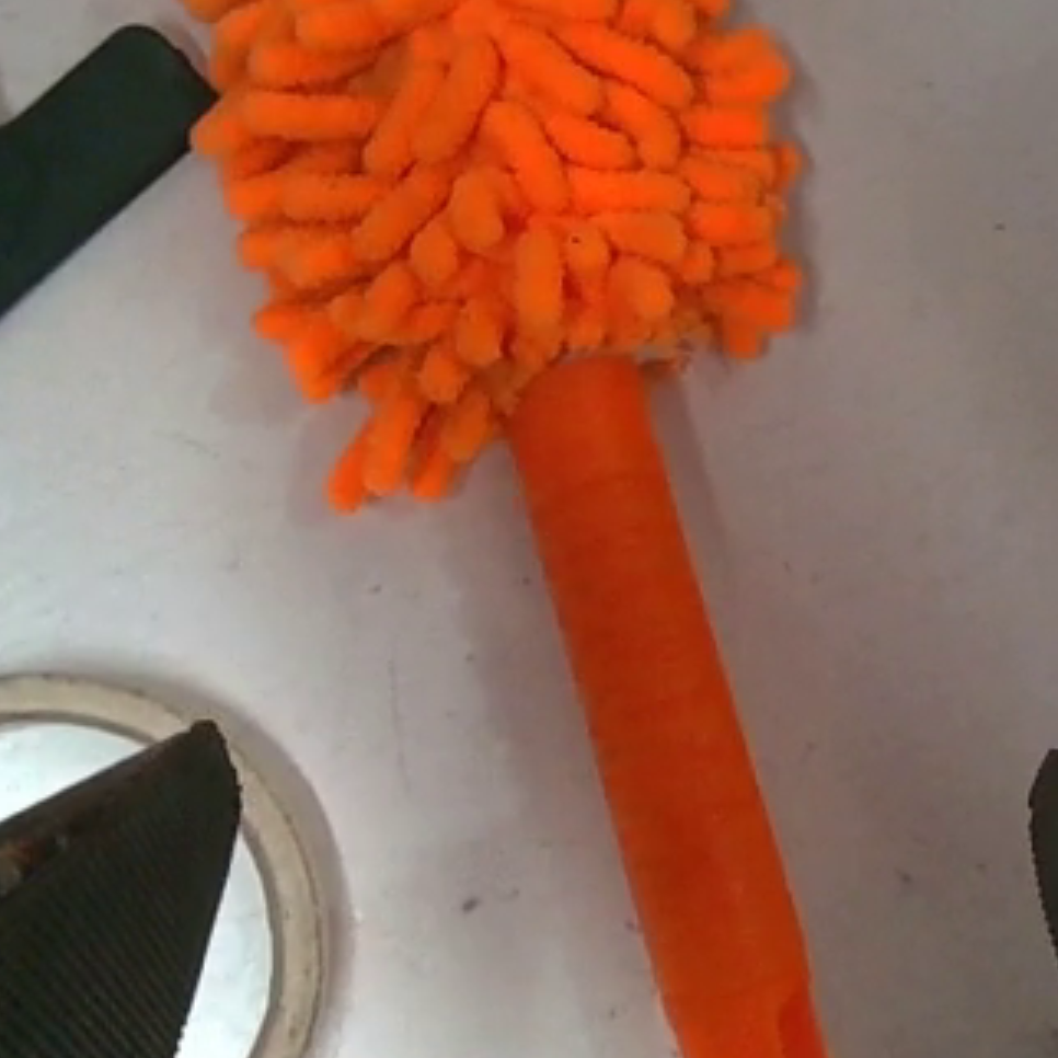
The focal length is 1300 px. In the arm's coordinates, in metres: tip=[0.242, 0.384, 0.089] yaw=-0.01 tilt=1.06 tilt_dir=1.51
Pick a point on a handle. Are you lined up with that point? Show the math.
Handle: at (668, 740)
Going straight down, the gripper lands at: (598, 789)
Error right in the image ≈ 0.011 m
Error up in the image ≈ 0.007 m
Image right, in the arm's axes = (cos(yaw), sin(yaw)) = (cos(-0.01), sin(-0.01)) = (1.000, -0.010)
Image up, in the arm's axes = (-sin(yaw), cos(yaw)) = (0.010, 1.000)
Move = error right × image right + error up × image up = 0.011 × (1.000, -0.010) + 0.007 × (0.010, 1.000) = (0.011, 0.007) m
Goal = tip + move = (0.242, 0.384) + (0.011, 0.007) = (0.253, 0.391) m
Length of the move = √(0.011² + 0.007²) = 0.013 m
Lined up (within 0.02 m)? 0.013 < 0.02, so yes
